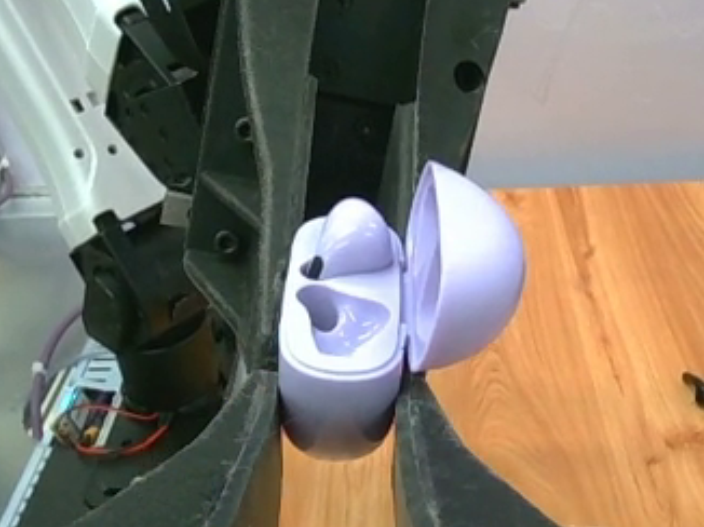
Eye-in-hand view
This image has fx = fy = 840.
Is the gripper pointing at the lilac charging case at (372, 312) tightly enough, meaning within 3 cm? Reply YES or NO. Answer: YES
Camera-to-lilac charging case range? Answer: ~14.4 cm
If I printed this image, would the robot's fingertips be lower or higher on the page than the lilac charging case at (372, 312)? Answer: lower
